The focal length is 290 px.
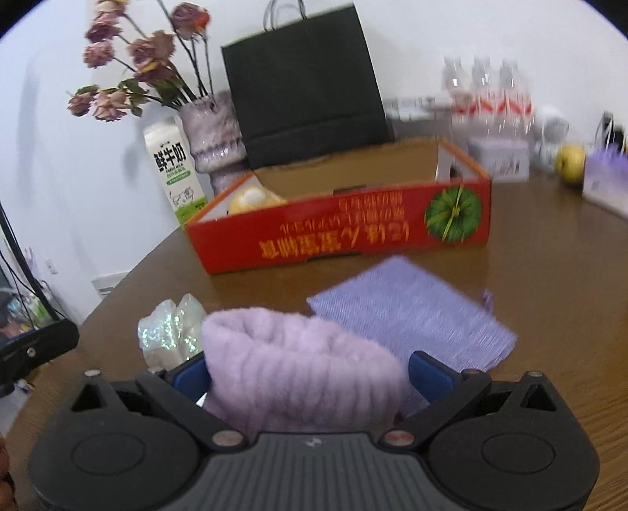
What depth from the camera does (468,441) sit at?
0.05 meters

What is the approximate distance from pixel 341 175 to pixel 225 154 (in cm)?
22.1

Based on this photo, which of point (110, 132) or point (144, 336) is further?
point (110, 132)

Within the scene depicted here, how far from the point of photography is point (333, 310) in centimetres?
22.9

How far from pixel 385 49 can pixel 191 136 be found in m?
0.41

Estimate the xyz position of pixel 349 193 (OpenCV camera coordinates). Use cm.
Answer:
(3.2, -8.1, 25.3)

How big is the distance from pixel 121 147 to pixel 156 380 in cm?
86.2

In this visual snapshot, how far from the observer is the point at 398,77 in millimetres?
445

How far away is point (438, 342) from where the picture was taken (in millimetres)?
172

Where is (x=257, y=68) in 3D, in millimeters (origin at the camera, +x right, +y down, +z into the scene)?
(-98, -369, 393)

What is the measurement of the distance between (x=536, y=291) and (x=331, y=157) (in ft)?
1.21

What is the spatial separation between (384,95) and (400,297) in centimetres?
46.5

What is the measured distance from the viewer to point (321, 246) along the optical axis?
29.3 cm

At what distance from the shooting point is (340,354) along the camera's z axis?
4.79 inches

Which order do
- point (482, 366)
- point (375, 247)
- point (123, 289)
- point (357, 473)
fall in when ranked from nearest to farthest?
point (357, 473) → point (482, 366) → point (375, 247) → point (123, 289)

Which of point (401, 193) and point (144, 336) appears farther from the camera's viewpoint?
point (401, 193)

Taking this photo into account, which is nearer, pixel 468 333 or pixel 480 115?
pixel 468 333

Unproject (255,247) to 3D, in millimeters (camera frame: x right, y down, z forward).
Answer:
(-64, -38, 308)

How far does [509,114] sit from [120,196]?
40.67 inches

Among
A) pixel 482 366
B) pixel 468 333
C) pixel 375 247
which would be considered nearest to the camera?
pixel 482 366

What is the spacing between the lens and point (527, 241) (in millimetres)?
244

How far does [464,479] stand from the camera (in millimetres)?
40

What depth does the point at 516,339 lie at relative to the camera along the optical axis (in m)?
0.15
